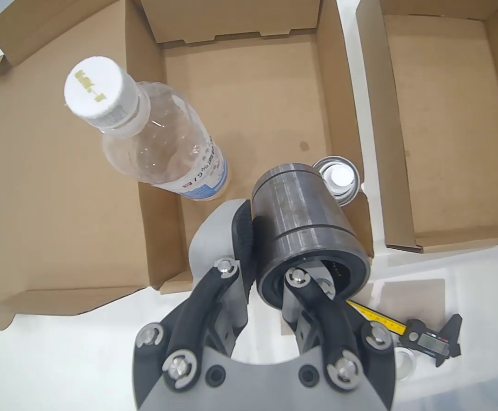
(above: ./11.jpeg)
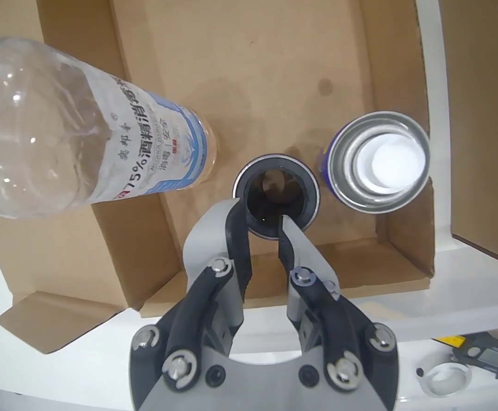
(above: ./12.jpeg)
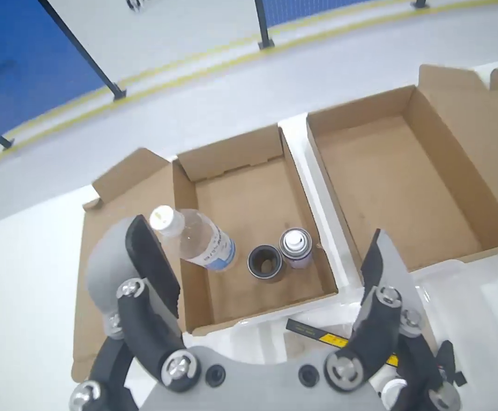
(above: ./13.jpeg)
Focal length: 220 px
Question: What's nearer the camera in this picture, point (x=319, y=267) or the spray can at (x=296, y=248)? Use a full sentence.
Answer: Comparing point (x=319, y=267) and the spray can at (x=296, y=248), the smaller distance from the camera belongs to the spray can at (x=296, y=248).

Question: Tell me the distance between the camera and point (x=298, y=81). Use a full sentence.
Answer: From where the picture was taken, point (x=298, y=81) is about 1.752 m away.

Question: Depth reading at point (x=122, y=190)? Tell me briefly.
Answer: The camera depth at point (x=122, y=190) is 0.492 m.

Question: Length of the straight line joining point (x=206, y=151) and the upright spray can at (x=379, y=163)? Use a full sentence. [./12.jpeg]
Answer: Measured in 3D, the distance from point (x=206, y=151) to the upright spray can at (x=379, y=163) is 0.127 m.

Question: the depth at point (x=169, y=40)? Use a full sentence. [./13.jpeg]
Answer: By my estimate, point (x=169, y=40) is 1.986 m from the camera.

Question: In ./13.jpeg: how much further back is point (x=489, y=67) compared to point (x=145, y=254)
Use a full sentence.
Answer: Seen from the camera, point (x=489, y=67) lies further off than point (x=145, y=254) by about 0.333 m.

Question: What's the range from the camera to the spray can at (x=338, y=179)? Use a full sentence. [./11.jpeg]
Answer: From the lens, the spray can at (x=338, y=179) is about 0.166 m away.

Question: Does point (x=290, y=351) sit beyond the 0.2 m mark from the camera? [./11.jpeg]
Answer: Yes

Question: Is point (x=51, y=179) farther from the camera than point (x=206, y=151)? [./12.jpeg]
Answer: No

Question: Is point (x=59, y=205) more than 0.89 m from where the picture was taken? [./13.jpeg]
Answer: No

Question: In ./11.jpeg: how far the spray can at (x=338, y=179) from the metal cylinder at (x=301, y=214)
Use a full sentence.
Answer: The 3D distance between the spray can at (x=338, y=179) and the metal cylinder at (x=301, y=214) comes to 0.077 m.

